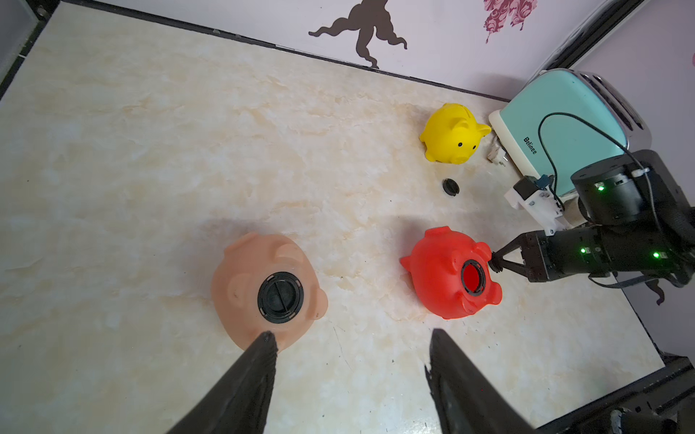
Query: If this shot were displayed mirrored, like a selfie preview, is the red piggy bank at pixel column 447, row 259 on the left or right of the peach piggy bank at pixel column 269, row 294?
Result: left
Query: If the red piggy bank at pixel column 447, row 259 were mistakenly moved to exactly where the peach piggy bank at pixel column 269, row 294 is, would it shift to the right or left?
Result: left
